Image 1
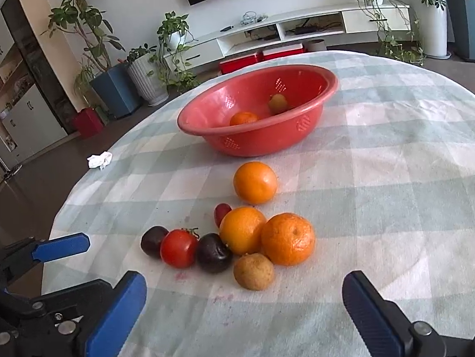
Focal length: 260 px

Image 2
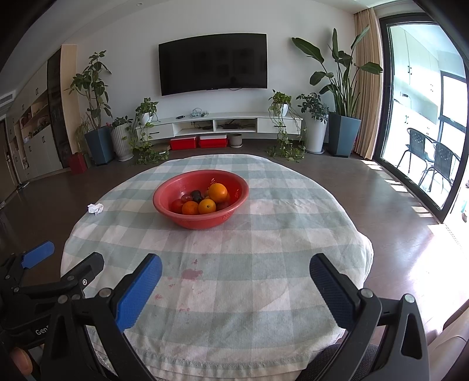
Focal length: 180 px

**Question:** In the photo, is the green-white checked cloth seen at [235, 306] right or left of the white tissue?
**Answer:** right

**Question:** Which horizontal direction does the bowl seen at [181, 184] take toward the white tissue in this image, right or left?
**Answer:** left

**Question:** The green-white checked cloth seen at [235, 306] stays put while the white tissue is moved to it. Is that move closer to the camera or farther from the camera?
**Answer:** closer

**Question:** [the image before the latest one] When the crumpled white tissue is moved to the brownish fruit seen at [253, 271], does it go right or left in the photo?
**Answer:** right

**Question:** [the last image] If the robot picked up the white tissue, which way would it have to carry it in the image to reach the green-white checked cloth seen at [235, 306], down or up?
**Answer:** down

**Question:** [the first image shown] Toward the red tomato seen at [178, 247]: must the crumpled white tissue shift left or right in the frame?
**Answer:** right

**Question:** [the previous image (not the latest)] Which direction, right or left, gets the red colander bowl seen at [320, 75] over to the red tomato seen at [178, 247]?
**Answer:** left

